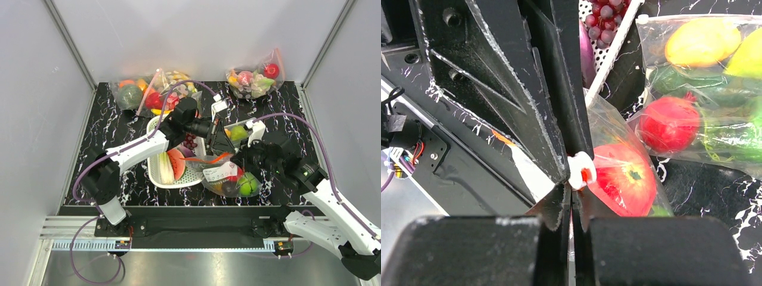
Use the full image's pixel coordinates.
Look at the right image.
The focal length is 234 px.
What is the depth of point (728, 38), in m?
0.30
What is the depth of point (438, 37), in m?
0.09
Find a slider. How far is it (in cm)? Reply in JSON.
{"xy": [580, 169], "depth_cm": 10.6}
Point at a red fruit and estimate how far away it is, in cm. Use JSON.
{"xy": [625, 178], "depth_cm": 18.7}
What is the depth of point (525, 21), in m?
0.09
